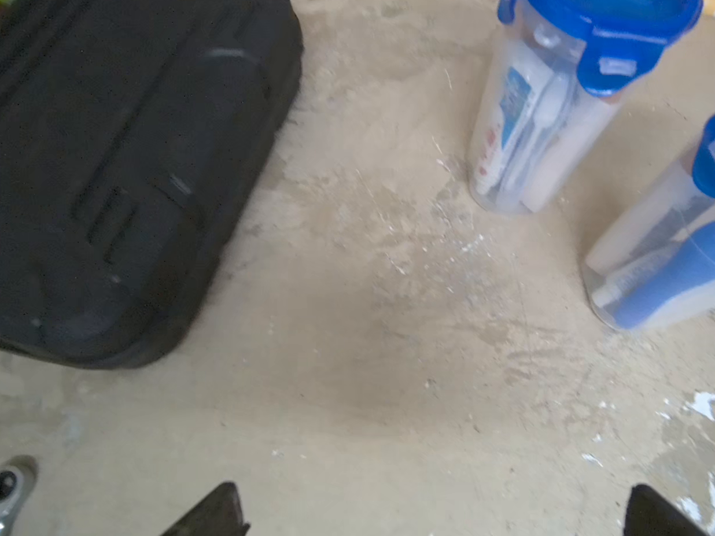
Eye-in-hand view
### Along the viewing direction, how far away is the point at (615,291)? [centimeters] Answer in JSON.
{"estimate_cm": 22}

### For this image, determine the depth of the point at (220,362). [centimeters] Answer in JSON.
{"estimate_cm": 25}

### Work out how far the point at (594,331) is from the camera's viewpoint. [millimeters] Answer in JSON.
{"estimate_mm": 239}

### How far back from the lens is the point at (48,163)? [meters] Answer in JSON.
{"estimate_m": 0.22}

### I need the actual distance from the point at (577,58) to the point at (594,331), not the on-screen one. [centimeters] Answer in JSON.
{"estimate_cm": 17}

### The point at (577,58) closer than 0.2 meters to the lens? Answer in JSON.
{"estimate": true}

